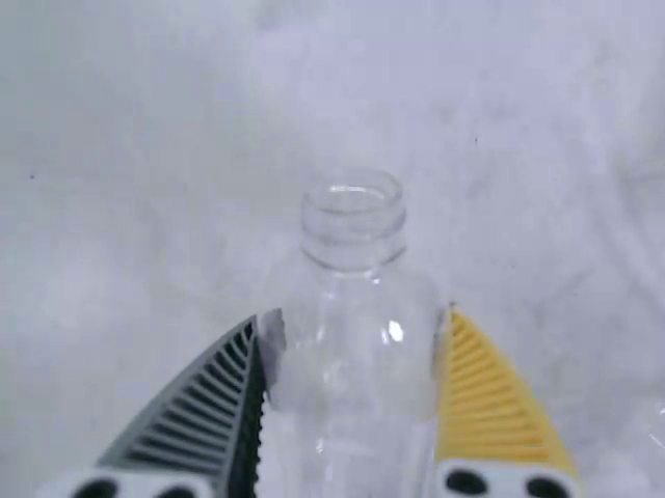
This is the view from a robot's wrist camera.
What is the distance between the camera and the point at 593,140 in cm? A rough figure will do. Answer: 16 cm.
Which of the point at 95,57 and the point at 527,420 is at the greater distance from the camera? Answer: The point at 95,57.
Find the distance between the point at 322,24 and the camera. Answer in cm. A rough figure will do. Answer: 15 cm.
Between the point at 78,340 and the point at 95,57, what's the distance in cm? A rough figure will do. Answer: 9 cm.
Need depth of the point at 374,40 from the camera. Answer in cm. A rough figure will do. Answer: 15 cm.
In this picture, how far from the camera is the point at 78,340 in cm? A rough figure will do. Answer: 16 cm.
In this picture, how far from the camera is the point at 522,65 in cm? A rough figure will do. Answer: 15 cm.
